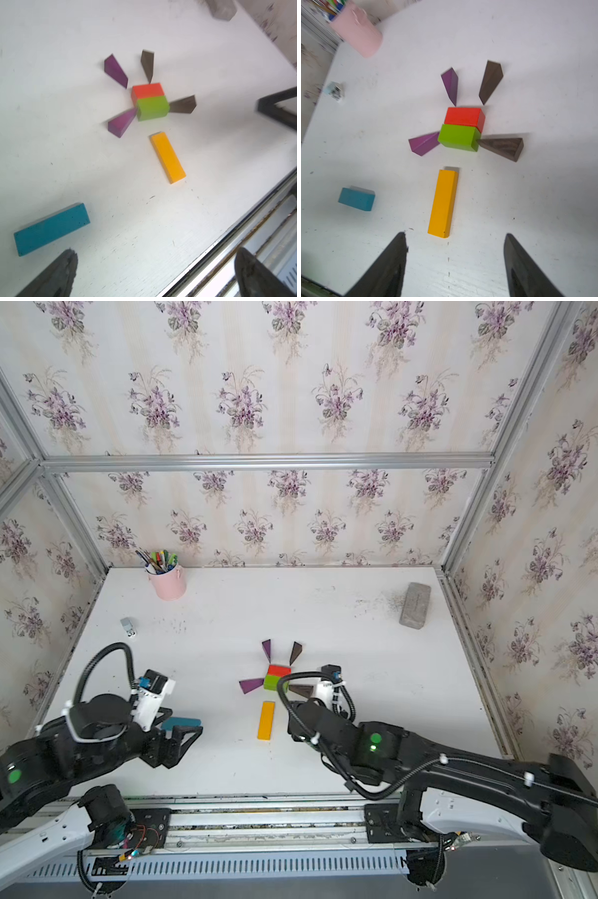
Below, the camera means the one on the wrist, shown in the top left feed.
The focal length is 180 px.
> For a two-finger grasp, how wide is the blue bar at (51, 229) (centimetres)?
around 3.3 centimetres
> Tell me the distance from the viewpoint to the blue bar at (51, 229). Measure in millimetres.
around 244 millimetres
